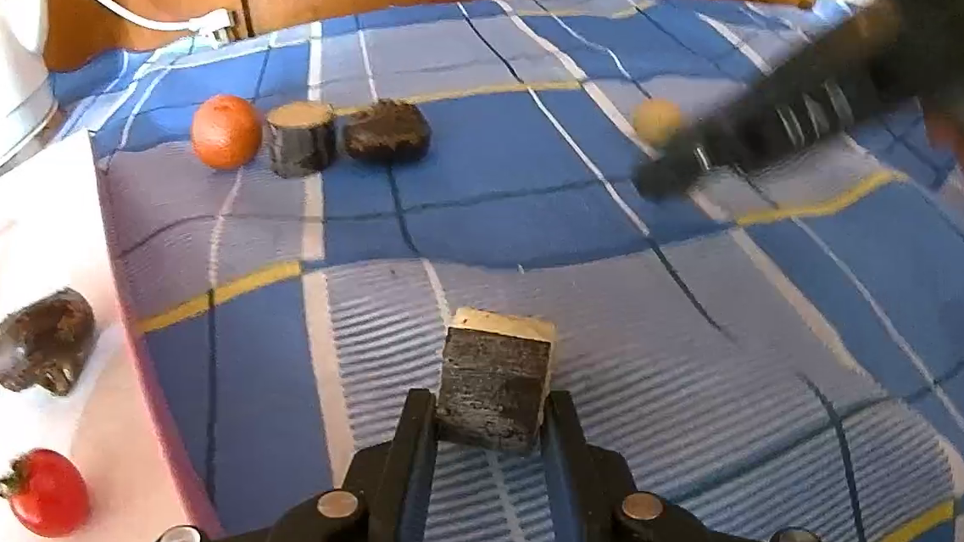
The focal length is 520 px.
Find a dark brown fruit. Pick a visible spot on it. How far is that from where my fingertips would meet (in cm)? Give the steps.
Where the fingertips would meet: at (484, 404), depth ≈ 13.1 cm
Dark brown fruit: at (388, 130), depth ≈ 23.8 cm
Forward = object depth − fingertip depth = 23.8 − 13.1 = 10.7 cm
Right of the fingertips ≈ -4.6 cm
Down from the fingertips ≈ -10.0 cm
Total distance = √(forward² + right² + down²) = √(10.7² + (-4.6)² + (-10.0)²) = 15.4 cm
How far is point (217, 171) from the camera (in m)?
0.243
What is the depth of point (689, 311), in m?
0.176
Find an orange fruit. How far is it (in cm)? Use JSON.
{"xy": [224, 130], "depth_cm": 22.8}
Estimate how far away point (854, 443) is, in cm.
11.8
